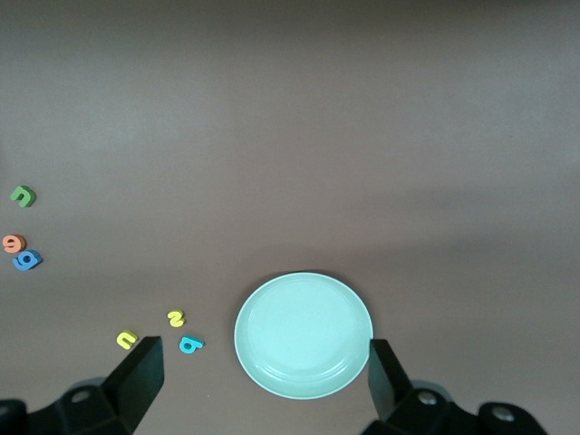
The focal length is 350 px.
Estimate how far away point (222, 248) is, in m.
0.50
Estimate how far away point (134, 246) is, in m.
0.50
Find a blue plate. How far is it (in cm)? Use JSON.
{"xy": [303, 333], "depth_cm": 51.9}
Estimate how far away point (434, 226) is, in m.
0.49
